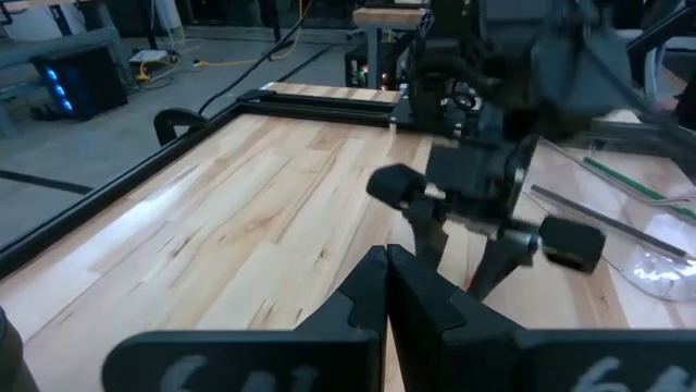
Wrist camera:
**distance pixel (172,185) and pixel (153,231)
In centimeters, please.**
10 centimetres

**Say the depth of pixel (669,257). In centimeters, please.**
35 centimetres

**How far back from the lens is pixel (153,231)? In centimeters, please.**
41 centimetres

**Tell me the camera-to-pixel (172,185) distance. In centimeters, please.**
49 centimetres

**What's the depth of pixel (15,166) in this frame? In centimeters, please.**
224 centimetres

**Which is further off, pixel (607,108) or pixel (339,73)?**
pixel (339,73)

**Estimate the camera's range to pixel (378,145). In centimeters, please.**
58 centimetres

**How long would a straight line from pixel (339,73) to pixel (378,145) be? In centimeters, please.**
310 centimetres

